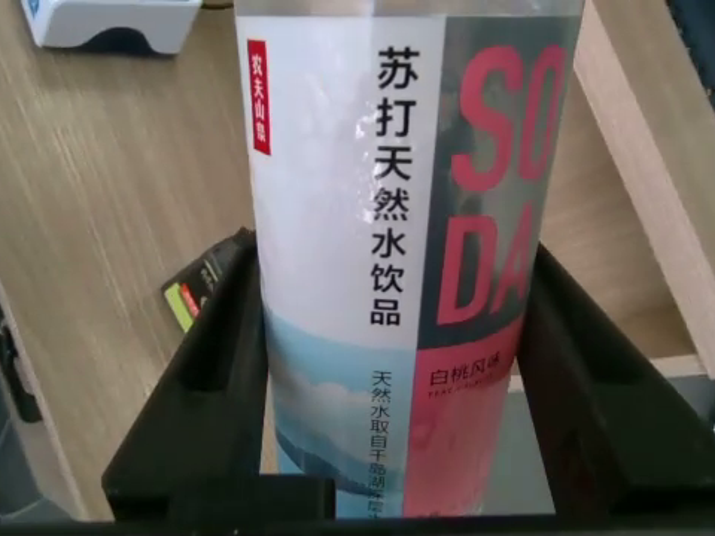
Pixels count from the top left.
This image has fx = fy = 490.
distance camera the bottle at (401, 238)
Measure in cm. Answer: 7.4 cm.
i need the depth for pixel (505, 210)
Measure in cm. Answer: 7.8 cm.
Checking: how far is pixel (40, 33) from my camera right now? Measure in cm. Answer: 33.2 cm.
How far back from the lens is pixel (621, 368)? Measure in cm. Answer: 8.1 cm.
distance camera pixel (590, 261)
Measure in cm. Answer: 49.9 cm.
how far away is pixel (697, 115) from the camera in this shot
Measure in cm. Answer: 39.4 cm.
